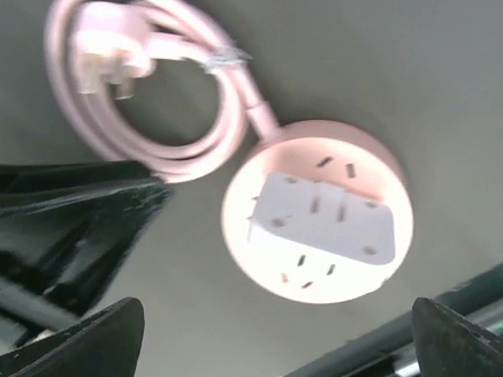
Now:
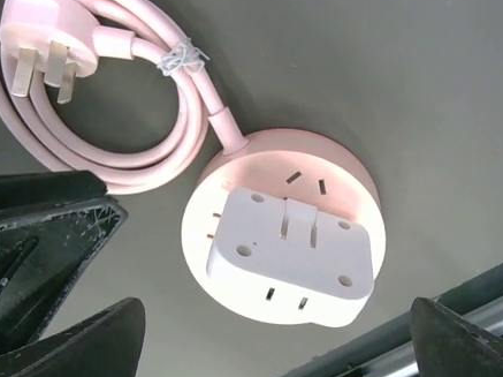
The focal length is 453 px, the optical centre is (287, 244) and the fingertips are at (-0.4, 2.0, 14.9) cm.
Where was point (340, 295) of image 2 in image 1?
[364, 261]
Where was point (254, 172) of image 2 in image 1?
[289, 158]
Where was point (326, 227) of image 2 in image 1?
[353, 206]
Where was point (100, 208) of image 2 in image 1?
[153, 185]
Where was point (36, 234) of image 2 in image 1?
[104, 205]
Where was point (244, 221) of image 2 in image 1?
[278, 199]
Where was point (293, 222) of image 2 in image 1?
[322, 200]
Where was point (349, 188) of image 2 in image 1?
[376, 172]
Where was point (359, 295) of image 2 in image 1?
[382, 262]
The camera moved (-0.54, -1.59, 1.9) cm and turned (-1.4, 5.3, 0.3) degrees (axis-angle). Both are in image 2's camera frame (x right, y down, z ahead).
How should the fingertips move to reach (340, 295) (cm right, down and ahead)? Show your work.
Same point in image 1: (364, 261)
Lens distortion: small
With the camera's turn undone = (364, 261) rotated by (1.4, -5.3, -0.3) degrees = (321, 249)
Parallax in y = 249 - 295 = -46 px
Pixels from centre = 249 - 244 = 5 px
Depth = (focal length * move down - pixels from centre * move ahead) / parallax = (453 * (-1.59) - 5 * 1.9) / (-46) = (-720.27 - 9.5) / (-46) = -729.77 / (-46) = 15.9 cm
Right of the camera = (x - centre x) * depth / focal length = (340 - 287) * 15.9 / 453 = 1.9 cm
Down from the camera = (y - centre y) * depth / focal length = (295 - 244) * 15.9 / 453 = 1.8 cm
From the fingertips = (right, down, depth) - fingertips = (1.9, 1.8, 15.9) - (-0.4, 2.0, 14.9) = (2.3, -0.2, 1.0) cm
Between the fingers? maybe
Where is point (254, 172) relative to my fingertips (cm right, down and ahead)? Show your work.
Same point in image 1: (289, 158)
Lens distortion: small
With the camera's turn undone = (289, 158) rotated by (1.4, -5.3, -0.3) degrees = (246, 146)
Parallax in y = 146 - 172 = -26 px
Pixels from centre = 146 - 244 = -98 px
Depth = (focal length * move down - pixels from centre * move ahead) / parallax = (453 * (-1.59) - (-98) * 1.9) / (-26) = (-720.27 - (-186.2)) / (-26) = -534.07 / (-26) = 20.5 cm
Right of the camera = (x - centre x) * depth / focal length = (254 - 287) * 20.5 / 453 = -1.5 cm
Down from the camera = (y - centre y) * depth / focal length = (172 - 244) * 20.5 / 453 = -3.3 cm
From the fingertips = (right, down, depth) - fingertips = (-1.5, -3.3, 20.5) - (-0.4, 2.0, 14.9) = (-1.1, -5.3, 5.6) cm
Between the fingers? no
